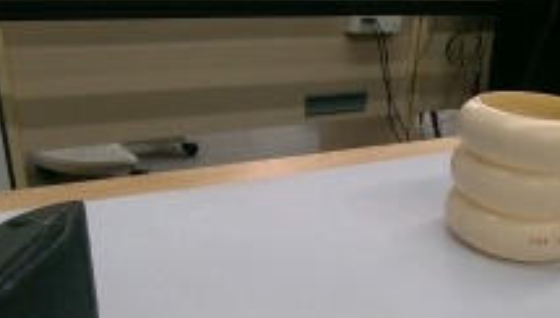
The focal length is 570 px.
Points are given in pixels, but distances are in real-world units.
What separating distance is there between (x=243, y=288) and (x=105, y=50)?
121.3 centimetres

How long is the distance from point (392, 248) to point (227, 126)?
1271 millimetres

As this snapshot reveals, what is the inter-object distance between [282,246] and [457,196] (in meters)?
0.129

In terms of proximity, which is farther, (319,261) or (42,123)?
(42,123)

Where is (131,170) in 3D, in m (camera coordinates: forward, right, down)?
(2.033, -0.526, 0.044)

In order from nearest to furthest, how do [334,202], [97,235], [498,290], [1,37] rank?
[498,290], [97,235], [334,202], [1,37]

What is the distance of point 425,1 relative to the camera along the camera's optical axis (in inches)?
52.90

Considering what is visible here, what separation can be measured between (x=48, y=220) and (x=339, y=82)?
5.462 ft

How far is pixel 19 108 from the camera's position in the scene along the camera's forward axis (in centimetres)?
139.8

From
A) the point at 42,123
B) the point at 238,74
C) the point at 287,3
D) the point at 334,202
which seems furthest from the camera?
the point at 238,74

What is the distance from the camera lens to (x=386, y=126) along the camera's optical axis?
1.841m

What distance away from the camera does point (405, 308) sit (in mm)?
319

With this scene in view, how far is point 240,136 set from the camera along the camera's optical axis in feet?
8.373

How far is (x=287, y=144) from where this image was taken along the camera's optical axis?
2.442 meters

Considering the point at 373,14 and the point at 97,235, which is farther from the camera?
the point at 373,14

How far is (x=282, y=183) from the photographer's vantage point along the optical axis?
0.496 meters

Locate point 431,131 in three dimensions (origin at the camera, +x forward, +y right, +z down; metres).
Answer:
(1.940, 0.525, -0.094)

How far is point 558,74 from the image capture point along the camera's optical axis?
1534mm

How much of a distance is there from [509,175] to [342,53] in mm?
1365

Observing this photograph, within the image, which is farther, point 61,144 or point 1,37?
point 61,144

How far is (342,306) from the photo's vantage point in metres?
0.321

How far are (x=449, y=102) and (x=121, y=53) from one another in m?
1.069

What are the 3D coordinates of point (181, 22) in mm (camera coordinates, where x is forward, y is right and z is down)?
(1470, -251, -349)
